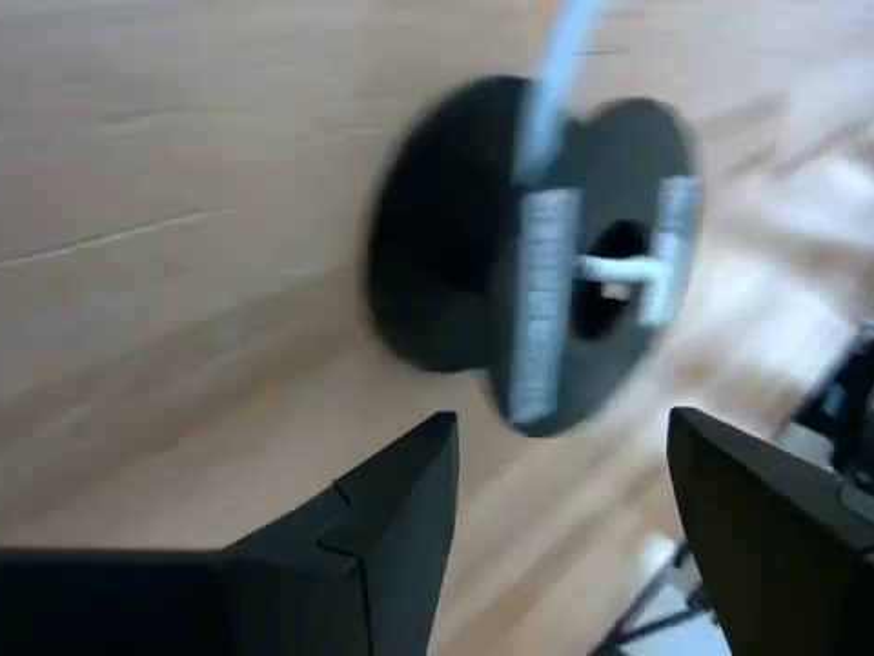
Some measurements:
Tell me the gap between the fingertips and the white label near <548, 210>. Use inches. 1.6 in
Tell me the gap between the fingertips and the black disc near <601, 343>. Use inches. 1.0 in
